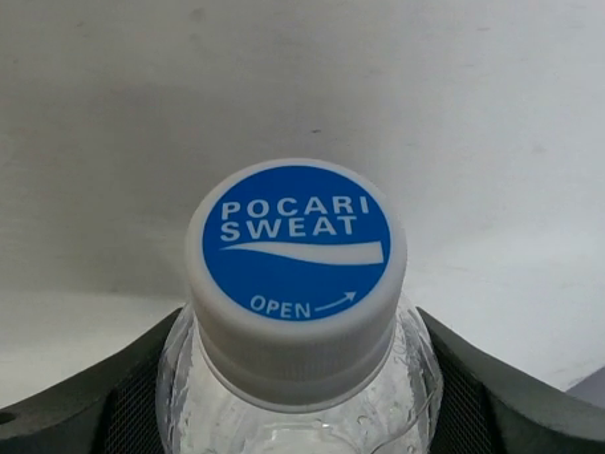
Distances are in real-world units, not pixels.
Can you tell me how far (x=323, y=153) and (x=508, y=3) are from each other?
0.049 meters

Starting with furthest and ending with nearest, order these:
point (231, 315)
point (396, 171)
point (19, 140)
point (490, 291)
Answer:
point (490, 291), point (396, 171), point (19, 140), point (231, 315)

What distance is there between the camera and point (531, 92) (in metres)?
0.125

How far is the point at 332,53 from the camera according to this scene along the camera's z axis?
104 millimetres

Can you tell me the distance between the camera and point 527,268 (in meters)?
0.194

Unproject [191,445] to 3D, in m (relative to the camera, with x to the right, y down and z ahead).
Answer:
(-0.022, 0.043, 0.101)

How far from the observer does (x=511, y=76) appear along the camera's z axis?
0.120 metres

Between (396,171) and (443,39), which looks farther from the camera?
(396,171)

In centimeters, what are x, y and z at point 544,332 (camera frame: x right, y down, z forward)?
(11.7, 5.1, 25.0)

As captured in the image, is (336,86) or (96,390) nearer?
(96,390)

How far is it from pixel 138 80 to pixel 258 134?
1.09 inches

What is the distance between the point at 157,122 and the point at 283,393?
0.058m

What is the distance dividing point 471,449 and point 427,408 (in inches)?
1.03

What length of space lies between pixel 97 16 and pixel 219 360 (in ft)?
0.199

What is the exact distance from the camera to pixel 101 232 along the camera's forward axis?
0.125 m

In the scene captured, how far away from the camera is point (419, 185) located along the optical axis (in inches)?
5.54

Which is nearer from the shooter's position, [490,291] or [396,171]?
[396,171]

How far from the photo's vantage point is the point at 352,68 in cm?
10.7

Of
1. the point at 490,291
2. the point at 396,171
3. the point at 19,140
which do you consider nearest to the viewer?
the point at 19,140

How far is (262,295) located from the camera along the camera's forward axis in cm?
7.9

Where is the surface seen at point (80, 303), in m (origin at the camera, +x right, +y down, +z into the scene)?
(-0.061, 0.021, 0.143)

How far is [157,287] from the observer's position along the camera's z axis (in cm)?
14.5

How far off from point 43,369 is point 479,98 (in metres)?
0.150
